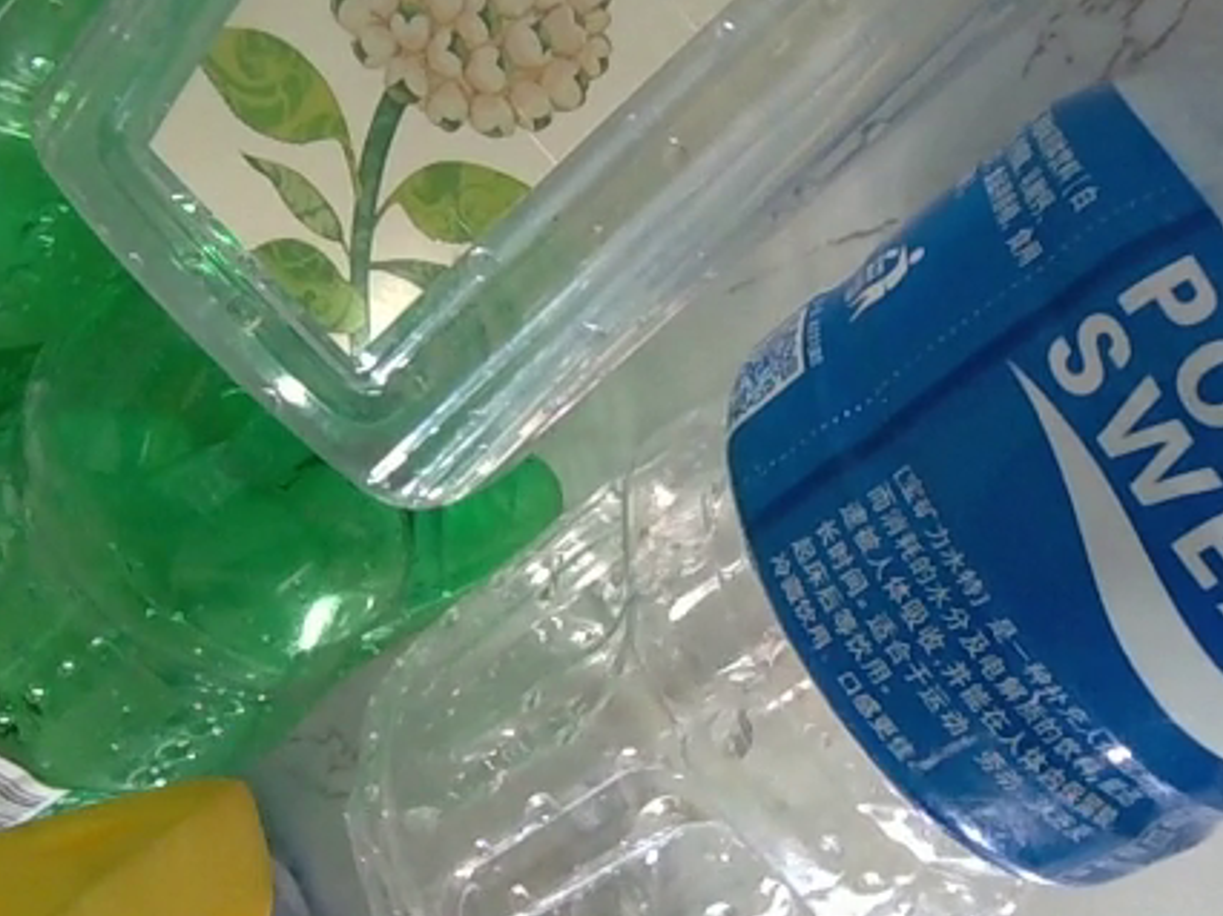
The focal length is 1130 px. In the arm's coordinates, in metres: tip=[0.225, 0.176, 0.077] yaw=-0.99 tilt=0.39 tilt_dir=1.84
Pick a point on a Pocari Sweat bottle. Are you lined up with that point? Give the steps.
Pocari Sweat bottle: pixel (1161, 495)
Where the gripper would land: (799, 798)
Error right in the picture ≈ 0.026 m
Error up in the picture ≈ 0.033 m
Picture right, in the arm's axes = (cos(yaw), sin(yaw)) = (cos(-0.99), sin(-0.99)) = (0.549, -0.836)
Picture up, in the arm's axes = (-sin(yaw), cos(yaw)) = (0.836, 0.549)
Move = error right · picture right + error up · picture up = 0.026 · (0.549, -0.836) + 0.033 · (0.836, 0.549) = (0.042, -0.004) m
New position = tip + move = (0.225, 0.176) + (0.042, -0.004) = (0.267, 0.172) m
Length of the move = √(0.042² + (-0.004)²) = 0.042 m
Lined up (within 0.02 m)? 0.042 ≥ 0.02, so no
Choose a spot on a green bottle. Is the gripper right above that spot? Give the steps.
Green bottle: pixel (127, 581)
Where the gripper would land: (799, 798)
Error right in the picture ≈ -0.085 m
Error up in the picture ≈ 0.004 m
Picture right, in the arm's axes = (cos(yaw), sin(yaw)) = (cos(-0.99), sin(-0.99)) = (0.549, -0.836)
Picture up, in the arm's axes = (-sin(yaw), cos(yaw)) = (0.836, 0.549)
Move = error right · picture right + error up · picture up = -0.085 · (0.549, -0.836) + 0.004 · (0.836, 0.549) = (-0.043, 0.073) m
New position = tip + move = (0.225, 0.176) + (-0.043, 0.073) = (0.182, 0.249) m
Length of the move = √((-0.043)² + 0.073²) = 0.085 m
Lined up (within 0.02 m)? 0.085 ≥ 0.02, so no
